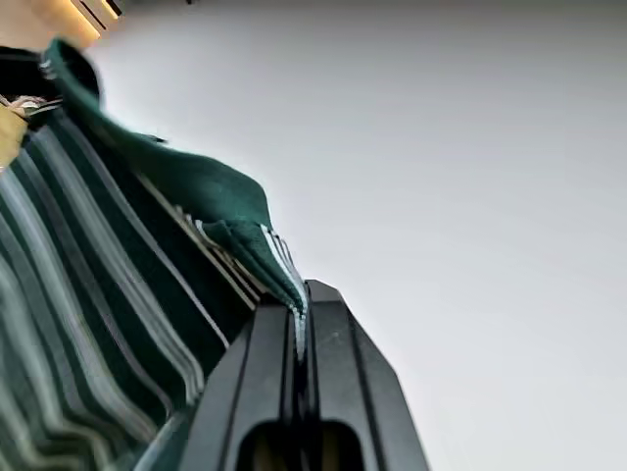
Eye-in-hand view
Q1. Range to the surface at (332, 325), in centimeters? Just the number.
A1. 6.9

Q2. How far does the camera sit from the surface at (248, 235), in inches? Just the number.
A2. 3.2

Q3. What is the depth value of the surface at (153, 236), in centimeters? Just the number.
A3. 11.7

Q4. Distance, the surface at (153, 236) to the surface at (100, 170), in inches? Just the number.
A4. 1.6

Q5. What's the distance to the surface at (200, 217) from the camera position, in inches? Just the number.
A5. 3.5

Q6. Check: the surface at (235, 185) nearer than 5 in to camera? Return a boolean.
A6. True

